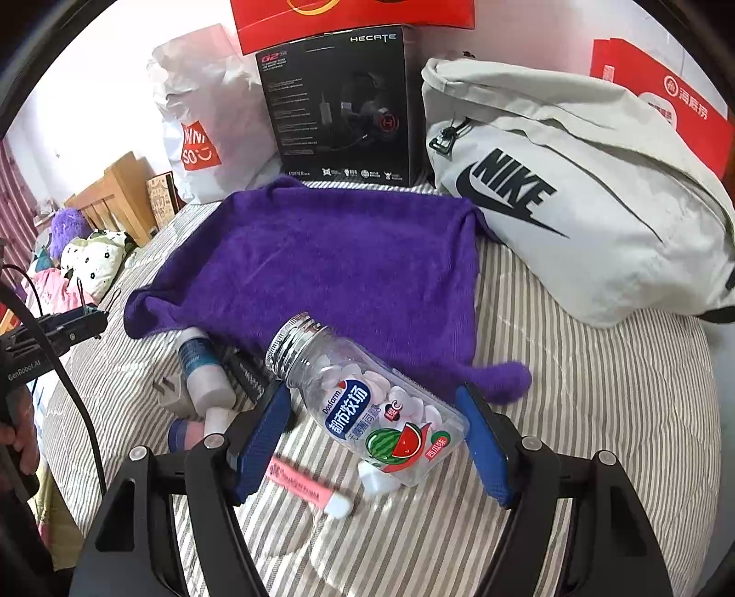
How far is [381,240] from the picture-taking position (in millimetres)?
289

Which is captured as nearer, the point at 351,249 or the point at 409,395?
the point at 409,395

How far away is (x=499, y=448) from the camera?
69mm

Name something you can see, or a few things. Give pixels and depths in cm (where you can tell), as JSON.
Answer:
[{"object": "clear candy bottle", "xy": [367, 404]}, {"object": "pink highlighter", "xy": [308, 484], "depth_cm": 15.2}, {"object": "grey Nike bag", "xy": [584, 193], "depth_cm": 15.8}, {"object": "blue-and-white tube", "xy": [204, 372], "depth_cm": 18.2}, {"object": "white charger plug", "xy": [168, 391], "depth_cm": 18.0}]

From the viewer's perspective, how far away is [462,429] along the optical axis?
0.091 meters

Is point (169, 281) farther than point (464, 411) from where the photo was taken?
Yes

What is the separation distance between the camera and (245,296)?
262mm

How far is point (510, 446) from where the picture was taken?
69 mm

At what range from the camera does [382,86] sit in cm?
25.9

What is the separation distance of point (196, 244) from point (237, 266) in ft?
0.255

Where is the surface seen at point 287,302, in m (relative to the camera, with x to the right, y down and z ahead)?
(-0.080, -0.009, 0.253)

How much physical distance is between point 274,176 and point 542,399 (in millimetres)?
477

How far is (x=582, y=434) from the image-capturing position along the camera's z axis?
0.155 meters

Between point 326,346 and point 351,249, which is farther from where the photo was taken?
point 351,249

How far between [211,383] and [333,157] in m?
0.340

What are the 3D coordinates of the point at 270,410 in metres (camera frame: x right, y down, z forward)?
(-0.034, 0.033, 0.086)

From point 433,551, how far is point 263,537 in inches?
4.38

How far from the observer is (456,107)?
0.245 metres
